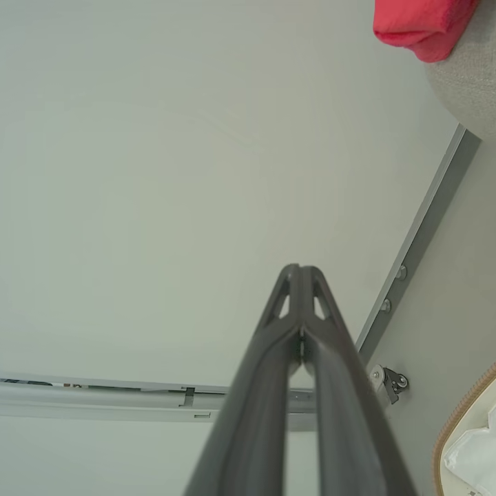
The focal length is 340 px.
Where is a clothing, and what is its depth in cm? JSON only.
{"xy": [421, 27], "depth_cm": 23.3}
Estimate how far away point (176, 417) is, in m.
0.766
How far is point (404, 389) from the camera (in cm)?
79.0
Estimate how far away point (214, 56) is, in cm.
53.6
